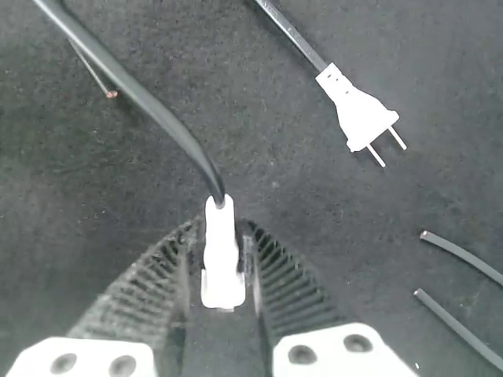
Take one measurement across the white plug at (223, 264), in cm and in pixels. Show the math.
True size ≈ 3.3 cm
Edge pixels: (223, 206), (223, 309)
Size in pixels = 309 - 206 = 103 px
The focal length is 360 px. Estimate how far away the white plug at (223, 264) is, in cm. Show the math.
Depth = focal length * true size / size in pixels = 360 * 3.3 / 103 = 11.5 cm
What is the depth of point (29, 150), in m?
0.169
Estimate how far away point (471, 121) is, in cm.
16.7
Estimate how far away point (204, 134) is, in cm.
16.8
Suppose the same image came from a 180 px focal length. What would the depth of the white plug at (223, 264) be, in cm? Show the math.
Depth = focal length * true size / size in pixels = 180 * 3.3 / 103 = 5.8 cm
